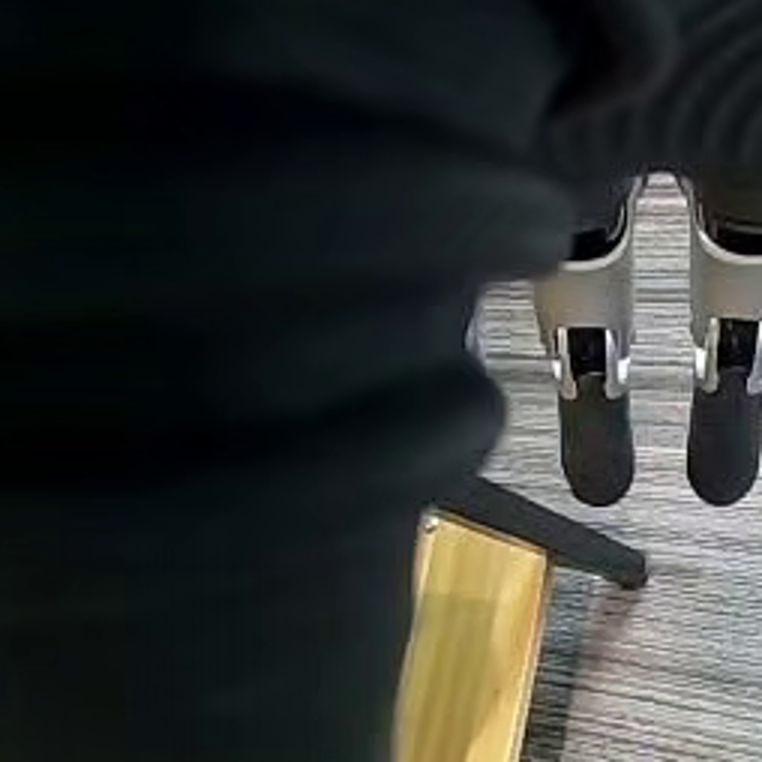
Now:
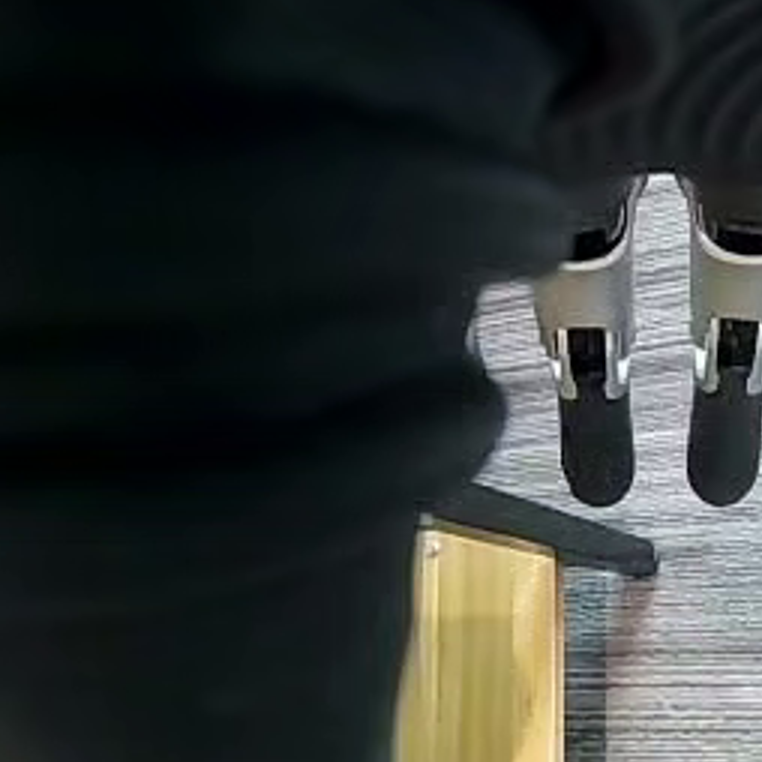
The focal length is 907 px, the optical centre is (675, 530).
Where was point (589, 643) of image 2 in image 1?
[566, 641]
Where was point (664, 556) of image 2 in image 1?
[654, 571]
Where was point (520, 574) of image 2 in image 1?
[510, 564]
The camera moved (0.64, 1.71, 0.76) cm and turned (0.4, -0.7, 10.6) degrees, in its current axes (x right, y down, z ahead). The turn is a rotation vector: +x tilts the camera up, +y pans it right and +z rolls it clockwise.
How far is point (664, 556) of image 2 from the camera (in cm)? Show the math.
Same point in image 1: (654, 571)
Lens distortion: small
Corrected for the turn = (654, 571) rotated by (-0.4, 0.7, -10.6) degrees = (674, 579)
Shift in y = 579 - 556 = 23 px
Pixels from centre = 579 - 530 = 49 px
Depth = (focal length * move down - pixels from centre * move ahead) / shift = (907 * 1.71 - 49 * 0.76) / 23 = (1550.97 - 37.24) / 23 = 1513.73 / 23 = 65.8 cm
